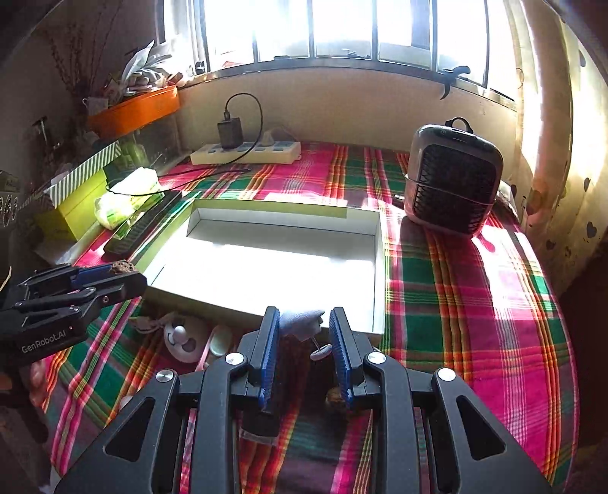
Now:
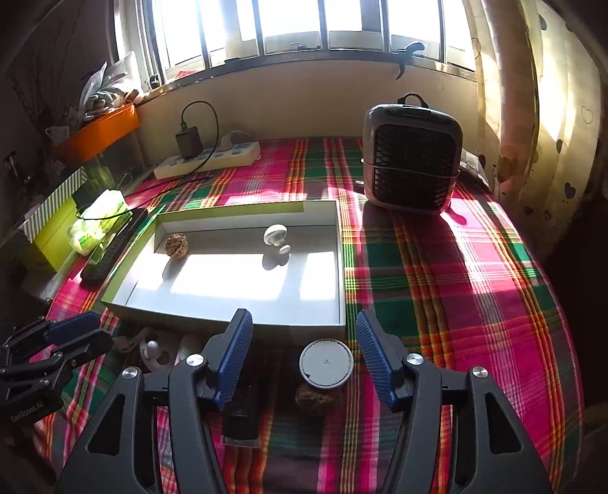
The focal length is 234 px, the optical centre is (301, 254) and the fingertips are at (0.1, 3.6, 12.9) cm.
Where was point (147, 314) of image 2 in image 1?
[175, 297]
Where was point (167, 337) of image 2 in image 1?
[195, 324]
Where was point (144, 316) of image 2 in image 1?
[170, 299]
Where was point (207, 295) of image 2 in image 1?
[239, 287]
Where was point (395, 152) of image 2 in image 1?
[439, 172]
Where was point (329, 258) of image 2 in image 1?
[366, 267]
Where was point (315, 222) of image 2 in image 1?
[354, 230]
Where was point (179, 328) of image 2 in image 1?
[208, 315]
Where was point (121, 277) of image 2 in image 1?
[150, 256]
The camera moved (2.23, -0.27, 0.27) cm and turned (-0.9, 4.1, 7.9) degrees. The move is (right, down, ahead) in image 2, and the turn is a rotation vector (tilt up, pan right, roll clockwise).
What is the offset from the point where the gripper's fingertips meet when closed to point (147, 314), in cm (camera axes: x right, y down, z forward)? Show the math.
Match in image 1: (175, 297)
Lens distortion: too large to triangulate
Depth by eye ≈ 16.9 cm
Right of the camera ≈ -13.6 cm
Down from the camera ≈ 5.2 cm
From the fingertips = (right, down, depth) − fingertips = (-13.6, 5.2, 16.9) − (0.1, 3.6, 12.9) = (-13.7, 1.6, 4.0) cm
Between the fingers? no
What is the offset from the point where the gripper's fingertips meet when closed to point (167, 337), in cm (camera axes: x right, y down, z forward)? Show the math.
Match in image 1: (195, 324)
Lens distortion: too large to triangulate
Depth by eye ≈ 17.3 cm
Right of the camera ≈ -11.9 cm
Down from the camera ≈ 7.3 cm
From the fingertips = (right, down, depth) − fingertips = (-11.9, 7.3, 17.3) − (0.1, 3.6, 12.9) = (-12.0, 3.7, 4.4) cm
Between the fingers? no
